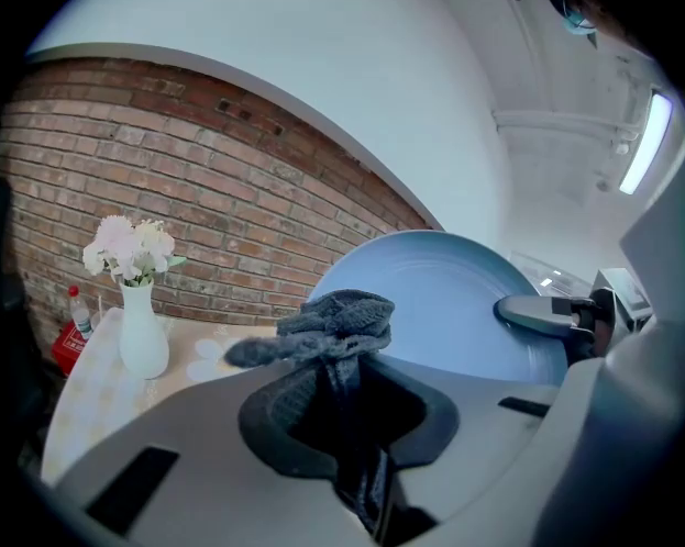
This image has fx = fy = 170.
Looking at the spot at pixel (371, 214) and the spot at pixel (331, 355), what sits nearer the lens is the spot at pixel (331, 355).
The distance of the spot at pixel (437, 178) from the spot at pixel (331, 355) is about 100.2 centimetres.
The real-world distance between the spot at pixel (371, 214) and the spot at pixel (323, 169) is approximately 31.7 centimetres.
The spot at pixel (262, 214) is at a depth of 54.4 centimetres.
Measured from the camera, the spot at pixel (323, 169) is 59.0 centimetres away.
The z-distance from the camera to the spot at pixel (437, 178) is 74.7 centimetres.
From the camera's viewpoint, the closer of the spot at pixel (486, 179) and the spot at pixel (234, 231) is the spot at pixel (234, 231).
